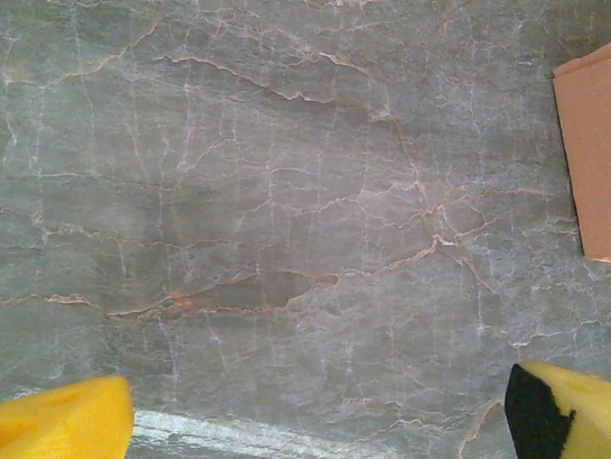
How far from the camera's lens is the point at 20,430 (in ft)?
0.23

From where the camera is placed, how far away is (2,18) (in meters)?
0.16

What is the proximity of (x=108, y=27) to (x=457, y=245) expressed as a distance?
7.25 inches

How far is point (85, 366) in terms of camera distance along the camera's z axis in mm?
177

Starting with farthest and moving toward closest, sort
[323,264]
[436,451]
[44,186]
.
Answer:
[436,451] → [323,264] → [44,186]

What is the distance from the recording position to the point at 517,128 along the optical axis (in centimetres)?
22.7

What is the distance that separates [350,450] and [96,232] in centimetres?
15.1

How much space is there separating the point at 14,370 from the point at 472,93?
0.775 ft

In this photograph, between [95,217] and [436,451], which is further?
[436,451]

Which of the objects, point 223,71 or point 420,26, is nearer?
point 223,71

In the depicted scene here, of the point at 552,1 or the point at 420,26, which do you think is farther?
the point at 552,1

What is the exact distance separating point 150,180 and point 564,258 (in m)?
0.22

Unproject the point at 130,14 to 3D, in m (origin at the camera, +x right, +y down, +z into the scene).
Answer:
(-0.070, -0.086, 0.174)

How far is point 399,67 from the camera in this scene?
0.680 feet

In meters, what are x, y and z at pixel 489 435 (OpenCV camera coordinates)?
(0.098, 0.109, 0.233)

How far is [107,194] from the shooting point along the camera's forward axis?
0.18 m

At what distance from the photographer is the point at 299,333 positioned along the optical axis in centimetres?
20.1

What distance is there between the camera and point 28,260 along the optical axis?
17.0 cm

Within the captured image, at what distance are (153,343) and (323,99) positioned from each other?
0.13 metres

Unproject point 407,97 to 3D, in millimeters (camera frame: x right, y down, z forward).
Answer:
(49, -63, 209)

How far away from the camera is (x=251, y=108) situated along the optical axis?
0.19 meters

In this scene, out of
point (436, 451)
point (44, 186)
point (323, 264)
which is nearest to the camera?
point (44, 186)

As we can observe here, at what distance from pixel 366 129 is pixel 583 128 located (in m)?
0.12
